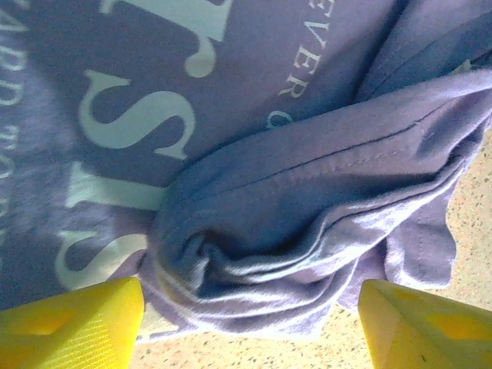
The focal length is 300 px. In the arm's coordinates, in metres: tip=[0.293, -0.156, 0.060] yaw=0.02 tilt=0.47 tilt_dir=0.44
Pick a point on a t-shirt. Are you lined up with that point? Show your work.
T-shirt: at (287, 144)
Going straight down, the gripper lands at: (246, 288)
Offset right in the image ≈ 0.020 m
Offset up in the image ≈ 0.044 m
Image right, in the arm's axes = (cos(yaw), sin(yaw)) = (cos(0.02), sin(0.02)) = (1.000, 0.020)
Image up, in the arm's axes = (-sin(yaw), cos(yaw)) = (-0.020, 1.000)
Move = offset right · image right + offset up · image up = 0.020 · (1.000, 0.020) + 0.044 · (-0.020, 1.000) = (0.019, 0.044) m
Target = tip + move = (0.293, -0.156) + (0.019, 0.044) = (0.312, -0.112) m
Length of the move = √(0.019² + 0.044²) = 0.048 m
Lined up (within 0.02 m)? 0.048 ≥ 0.02, so no
